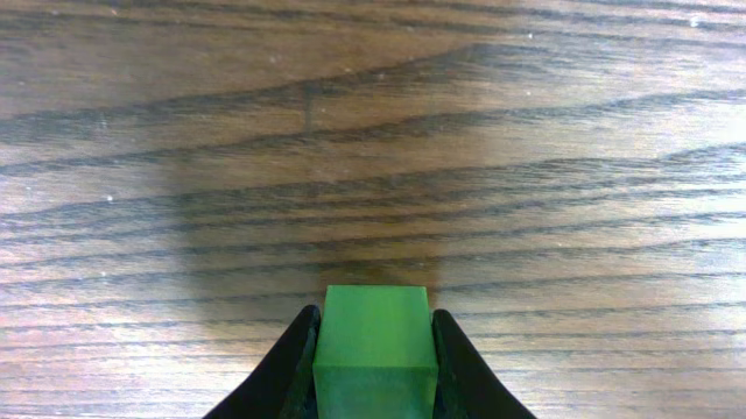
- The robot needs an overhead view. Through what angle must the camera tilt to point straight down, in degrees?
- Approx. 26 deg
